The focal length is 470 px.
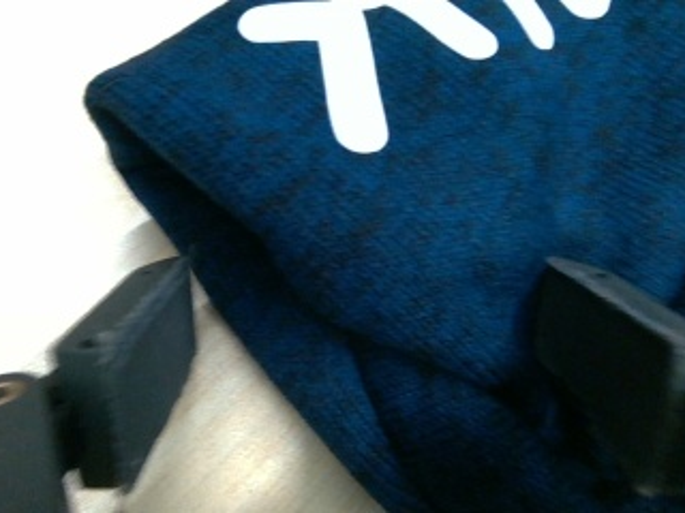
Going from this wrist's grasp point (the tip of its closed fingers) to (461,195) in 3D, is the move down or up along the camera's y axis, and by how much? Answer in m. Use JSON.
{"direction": "up", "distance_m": 0.019}

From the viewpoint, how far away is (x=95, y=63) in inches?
5.30

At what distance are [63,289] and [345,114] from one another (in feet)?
0.247

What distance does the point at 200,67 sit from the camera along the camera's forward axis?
3.20 inches

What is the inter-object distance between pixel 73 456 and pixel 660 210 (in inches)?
4.50

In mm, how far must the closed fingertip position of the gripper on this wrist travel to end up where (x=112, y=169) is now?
73

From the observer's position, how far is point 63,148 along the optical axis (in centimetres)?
12.0

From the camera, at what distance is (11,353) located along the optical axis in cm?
9.5

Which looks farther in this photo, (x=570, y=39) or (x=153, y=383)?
(x=570, y=39)

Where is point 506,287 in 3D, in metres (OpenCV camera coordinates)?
(0.030, 0.006, 0.085)

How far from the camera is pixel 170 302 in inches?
3.09

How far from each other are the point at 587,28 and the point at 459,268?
6.8 cm

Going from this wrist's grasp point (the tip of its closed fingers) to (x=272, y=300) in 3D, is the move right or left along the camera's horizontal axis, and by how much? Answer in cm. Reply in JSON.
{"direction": "left", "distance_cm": 1.8}

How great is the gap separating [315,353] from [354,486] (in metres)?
0.035

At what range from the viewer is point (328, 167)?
3.13 inches

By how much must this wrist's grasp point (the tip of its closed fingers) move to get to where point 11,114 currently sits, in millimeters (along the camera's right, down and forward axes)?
(-94, -46, 7)

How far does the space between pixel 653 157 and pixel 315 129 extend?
0.074 m

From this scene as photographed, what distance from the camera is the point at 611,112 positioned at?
103mm

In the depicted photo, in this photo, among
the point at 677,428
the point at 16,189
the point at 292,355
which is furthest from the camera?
the point at 16,189

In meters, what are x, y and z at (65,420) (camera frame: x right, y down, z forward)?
(-0.037, 0.022, 0.059)

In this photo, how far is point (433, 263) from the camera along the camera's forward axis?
8.0 centimetres

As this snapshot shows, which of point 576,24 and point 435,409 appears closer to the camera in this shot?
point 435,409

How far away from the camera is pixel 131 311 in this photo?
0.228 ft

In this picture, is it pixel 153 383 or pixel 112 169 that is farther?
pixel 112 169

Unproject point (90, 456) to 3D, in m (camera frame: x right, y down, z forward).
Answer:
(-0.034, 0.027, 0.061)

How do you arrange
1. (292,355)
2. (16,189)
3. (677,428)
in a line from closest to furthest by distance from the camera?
(677,428)
(292,355)
(16,189)
